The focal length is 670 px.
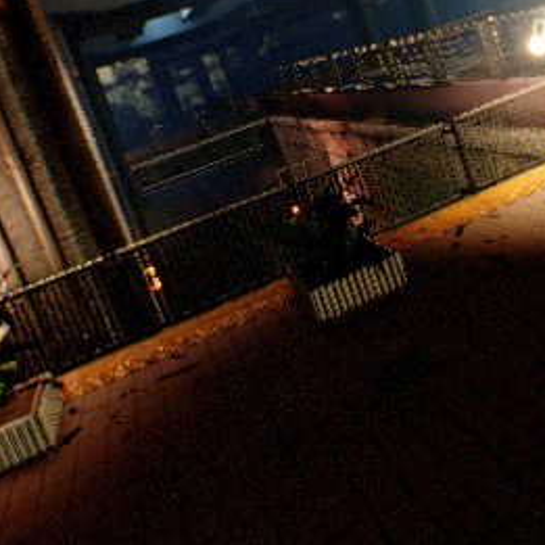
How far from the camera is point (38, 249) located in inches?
364

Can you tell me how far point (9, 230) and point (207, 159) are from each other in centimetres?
2683

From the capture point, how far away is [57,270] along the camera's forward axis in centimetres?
903

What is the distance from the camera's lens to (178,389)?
23.9 feet

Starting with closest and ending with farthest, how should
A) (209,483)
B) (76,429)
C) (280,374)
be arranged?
(209,483) → (280,374) → (76,429)

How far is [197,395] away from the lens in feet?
22.9

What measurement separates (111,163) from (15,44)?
72.0 feet

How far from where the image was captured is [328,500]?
4820 millimetres

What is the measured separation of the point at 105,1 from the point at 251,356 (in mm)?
25163

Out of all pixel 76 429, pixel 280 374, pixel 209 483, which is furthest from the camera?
pixel 76 429

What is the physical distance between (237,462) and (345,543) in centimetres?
145

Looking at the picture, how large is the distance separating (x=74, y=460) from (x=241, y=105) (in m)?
35.7

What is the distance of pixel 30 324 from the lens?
887 cm

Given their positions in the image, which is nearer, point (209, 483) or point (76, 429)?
point (209, 483)

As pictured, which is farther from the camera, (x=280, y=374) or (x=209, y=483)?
(x=280, y=374)

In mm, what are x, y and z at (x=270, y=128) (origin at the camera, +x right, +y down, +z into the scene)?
(-48, -7568, 33648)

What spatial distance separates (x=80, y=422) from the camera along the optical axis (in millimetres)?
7430

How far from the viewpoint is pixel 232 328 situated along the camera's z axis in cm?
826

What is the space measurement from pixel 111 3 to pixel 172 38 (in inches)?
1100

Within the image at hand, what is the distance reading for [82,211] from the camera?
9550 mm

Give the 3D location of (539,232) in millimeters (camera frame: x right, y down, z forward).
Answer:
(3087, -489, 7497)

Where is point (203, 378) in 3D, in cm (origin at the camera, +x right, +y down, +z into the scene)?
(-67, 100, 729)
